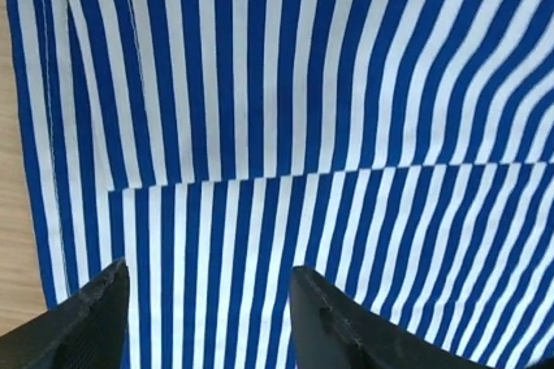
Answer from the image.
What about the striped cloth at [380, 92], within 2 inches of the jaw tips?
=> no
